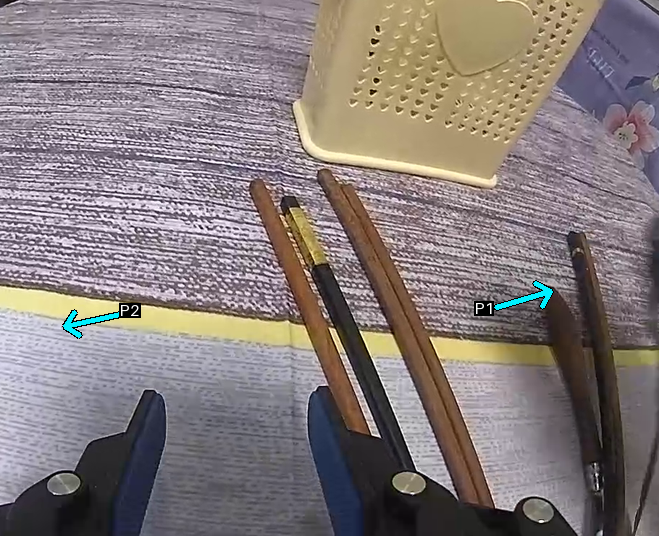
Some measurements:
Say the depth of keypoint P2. 13.4 cm.
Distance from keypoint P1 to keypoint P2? 23.5 cm.
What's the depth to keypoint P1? 22.6 cm.
